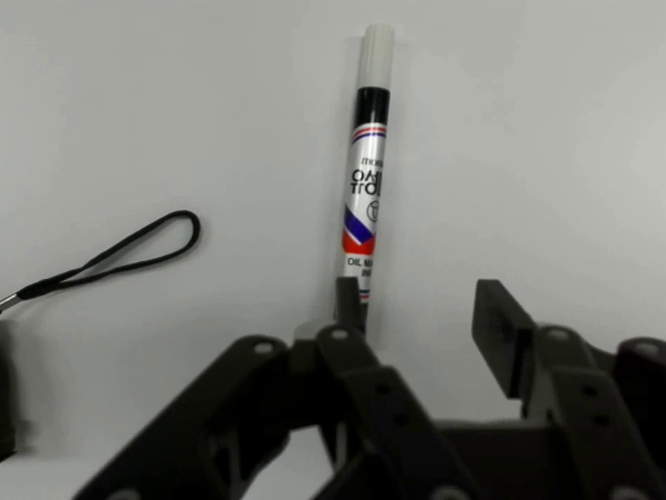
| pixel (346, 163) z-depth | 9.5 inches |
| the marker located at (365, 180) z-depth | 8.8 inches |
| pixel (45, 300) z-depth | 9.3 inches |
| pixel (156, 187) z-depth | 9.3 inches |
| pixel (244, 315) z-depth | 9.5 inches |
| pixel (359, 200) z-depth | 8.8 inches |
